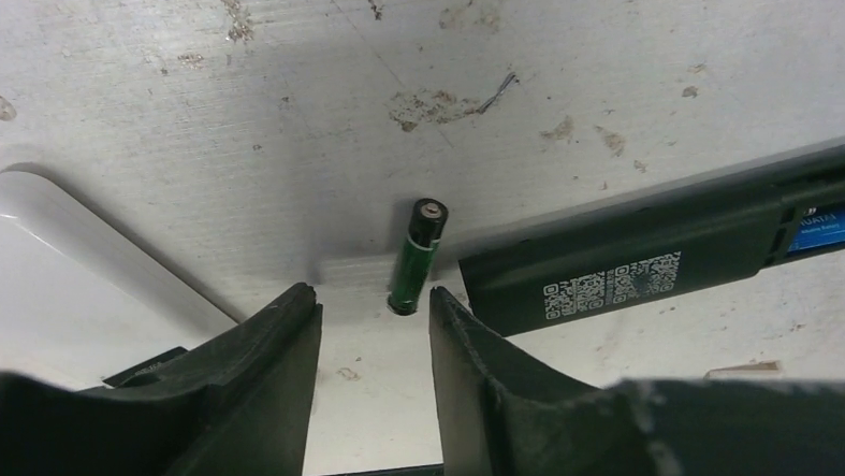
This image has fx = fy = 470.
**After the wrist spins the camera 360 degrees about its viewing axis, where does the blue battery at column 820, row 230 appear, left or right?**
right

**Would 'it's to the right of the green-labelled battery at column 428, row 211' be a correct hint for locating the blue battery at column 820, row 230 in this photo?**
yes

